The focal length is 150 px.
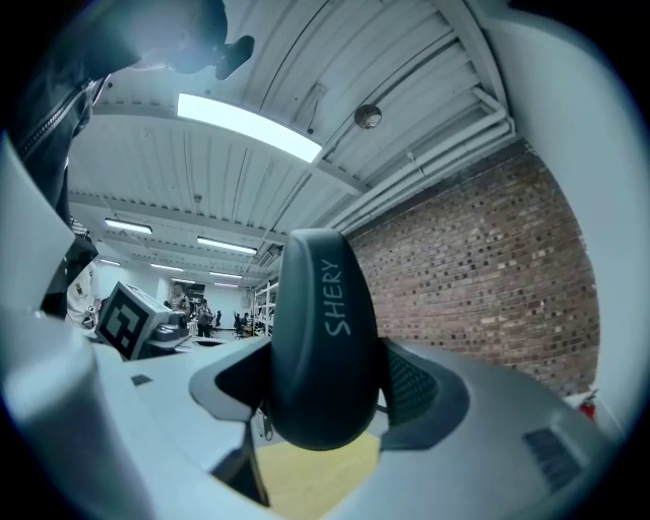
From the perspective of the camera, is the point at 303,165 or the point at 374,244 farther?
the point at 374,244

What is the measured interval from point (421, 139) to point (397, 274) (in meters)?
1.519

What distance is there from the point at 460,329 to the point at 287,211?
269.0 centimetres

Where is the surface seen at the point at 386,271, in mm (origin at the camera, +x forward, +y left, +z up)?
(1780, -715, -109)

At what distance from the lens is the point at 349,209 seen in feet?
6.081

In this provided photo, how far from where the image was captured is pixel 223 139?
1.140m

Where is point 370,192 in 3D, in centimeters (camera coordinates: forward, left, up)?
(156.5, -47.2, 77.1)

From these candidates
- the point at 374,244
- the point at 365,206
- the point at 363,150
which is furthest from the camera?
the point at 374,244

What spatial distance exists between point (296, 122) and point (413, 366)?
172.1cm

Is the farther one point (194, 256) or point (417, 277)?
point (194, 256)

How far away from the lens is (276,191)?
1968mm

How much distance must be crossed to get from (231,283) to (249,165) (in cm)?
392.2

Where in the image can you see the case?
(326, 344)

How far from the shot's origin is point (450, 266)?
1198 millimetres

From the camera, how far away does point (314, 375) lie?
0.086 m

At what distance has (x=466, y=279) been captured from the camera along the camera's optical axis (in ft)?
3.479

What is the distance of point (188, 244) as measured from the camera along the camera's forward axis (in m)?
3.092

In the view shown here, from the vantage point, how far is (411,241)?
5.135ft
